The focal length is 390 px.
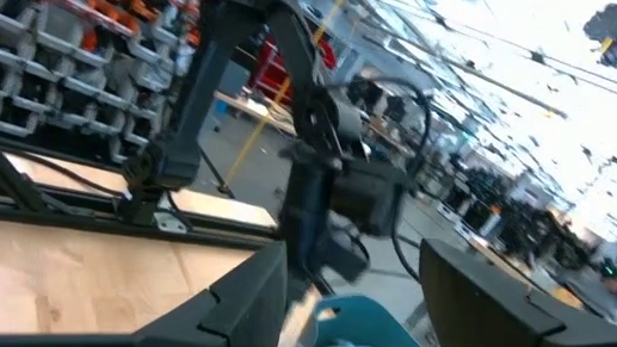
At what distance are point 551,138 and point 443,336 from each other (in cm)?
512.7

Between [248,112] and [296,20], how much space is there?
1.902 meters

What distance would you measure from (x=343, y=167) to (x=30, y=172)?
19.33 inches

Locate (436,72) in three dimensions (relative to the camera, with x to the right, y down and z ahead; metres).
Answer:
(1.745, -1.380, 5.267)

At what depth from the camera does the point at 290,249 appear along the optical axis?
0.421 meters

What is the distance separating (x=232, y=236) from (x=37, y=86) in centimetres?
158.4

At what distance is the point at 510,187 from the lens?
4.558 metres

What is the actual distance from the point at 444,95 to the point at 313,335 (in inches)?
203.67

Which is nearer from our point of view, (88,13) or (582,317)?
(582,317)

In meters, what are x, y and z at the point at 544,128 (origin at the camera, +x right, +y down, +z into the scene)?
(2.750, -0.526, 4.424)

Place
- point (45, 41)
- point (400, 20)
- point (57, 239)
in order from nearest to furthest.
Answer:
point (57, 239) → point (45, 41) → point (400, 20)

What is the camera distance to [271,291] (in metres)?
0.082

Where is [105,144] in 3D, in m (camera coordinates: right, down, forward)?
(-1.079, -0.151, 2.069)

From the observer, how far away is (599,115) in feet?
13.184

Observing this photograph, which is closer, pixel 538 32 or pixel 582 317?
pixel 582 317

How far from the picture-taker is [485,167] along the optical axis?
4787mm

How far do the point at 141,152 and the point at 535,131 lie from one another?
491.0 centimetres

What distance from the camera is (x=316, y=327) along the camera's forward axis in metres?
0.544

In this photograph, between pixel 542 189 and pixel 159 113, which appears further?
pixel 542 189

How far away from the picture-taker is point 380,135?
18.166 feet

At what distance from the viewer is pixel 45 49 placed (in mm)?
1725

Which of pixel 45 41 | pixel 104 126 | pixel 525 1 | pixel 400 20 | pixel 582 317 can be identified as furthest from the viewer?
pixel 400 20

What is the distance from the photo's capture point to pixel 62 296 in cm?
44.2
